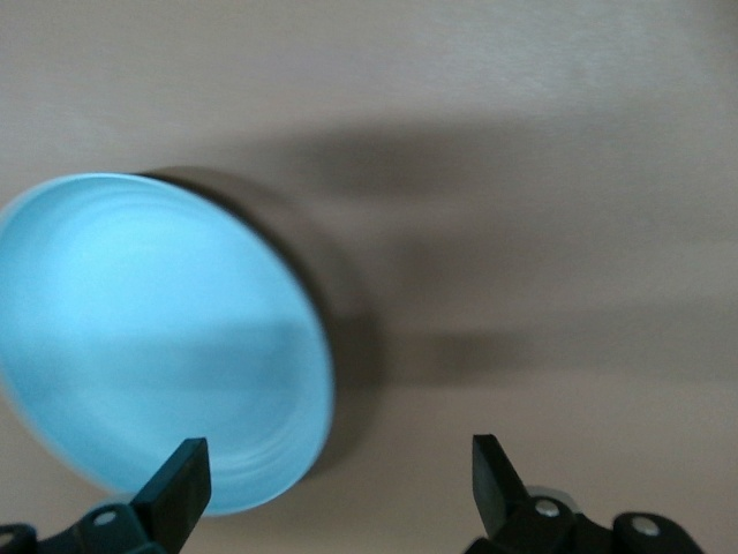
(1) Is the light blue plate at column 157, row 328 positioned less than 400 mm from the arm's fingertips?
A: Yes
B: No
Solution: A
